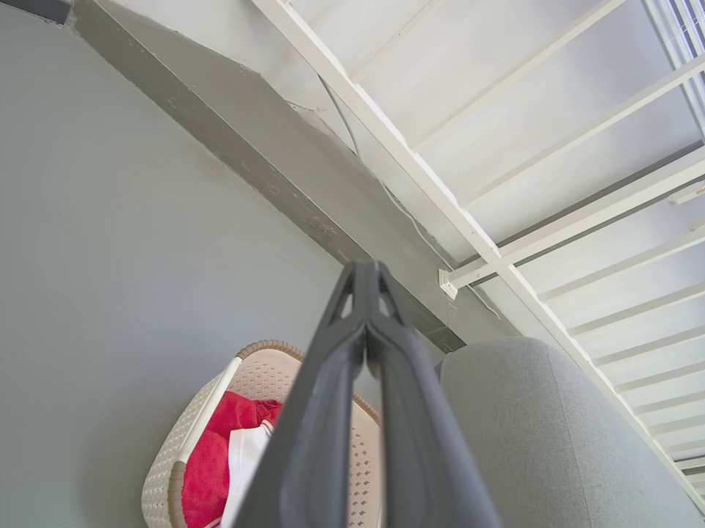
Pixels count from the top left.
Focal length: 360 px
The real-world distance between the basket at pixel column 264, row 375 and the spot at column 562, row 83 is approximately 937 mm.
The basket at pixel column 264, row 375 lies at roughly 476 mm from the camera.
Between the spot at column 249, row 294 and the spot at column 521, row 290, the one that lies farther from the camera is the spot at column 521, row 290.
The estimated depth of the spot at column 22, row 255 from the camera is 406 mm.
The image puts the spot at column 684, row 391 at a depth of 1178 mm.
The camera's distance to the spot at column 374, row 80 is greater than its distance to the spot at column 172, row 402 by 457 mm.
In camera coordinates, the spot at column 562, row 83 has a depth of 848 mm.
In the real scene, the spot at column 172, row 402 and the spot at column 684, row 391 are separated by 1549 mm, point to point.
